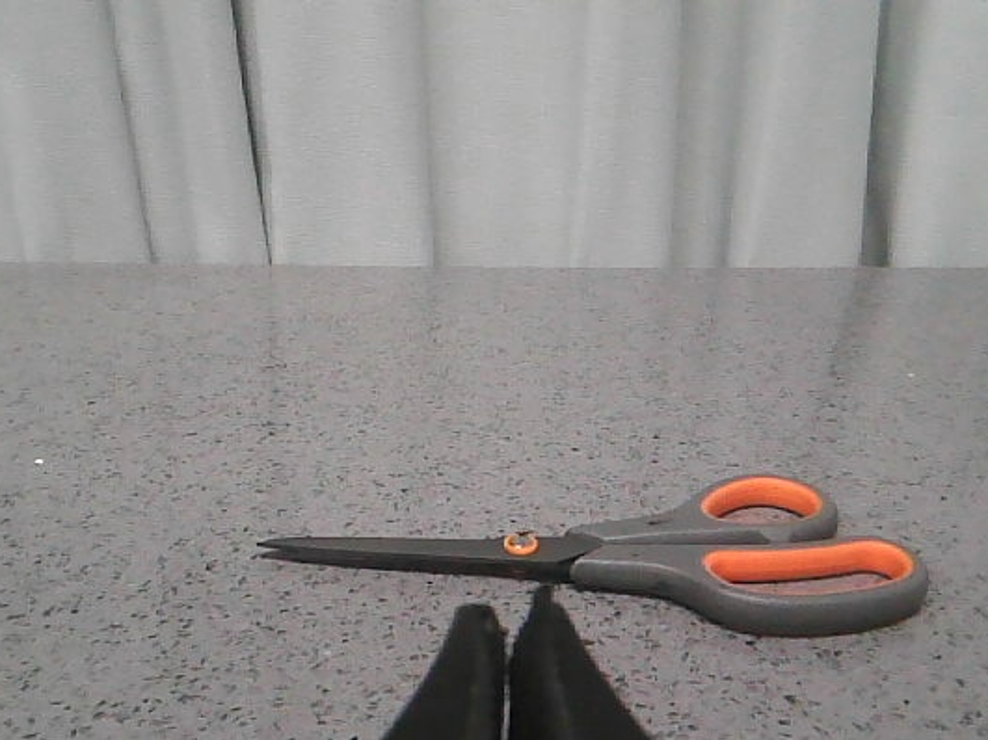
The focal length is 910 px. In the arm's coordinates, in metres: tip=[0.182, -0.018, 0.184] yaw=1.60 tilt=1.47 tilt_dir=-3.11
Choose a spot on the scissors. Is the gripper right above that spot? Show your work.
Scissors: pixel (661, 553)
Where the gripper would land: below the image
Gap right in the image: about 0.049 m
Gap up in the image: about 0.137 m
Image right, in the arm's axes = (cos(yaw), sin(yaw)) = (cos(1.60), sin(1.60)) = (-0.029, 1.000)
Image up, in the arm's axes = (-sin(yaw), cos(yaw)) = (-1.000, -0.029)
Move = gap right * image right + gap up * image up = 0.049 * (-0.029, 1.000) + 0.137 * (-1.000, -0.029) = (-0.138, 0.045) m
New position = tip + move = (0.182, -0.018) + (-0.138, 0.045) = (0.044, 0.027) m
Length of the move = sqrt((-0.138)^2 + 0.045^2) = 0.145 m
Lined up (within 0.02 m)? 0.145 >= 0.02, so no
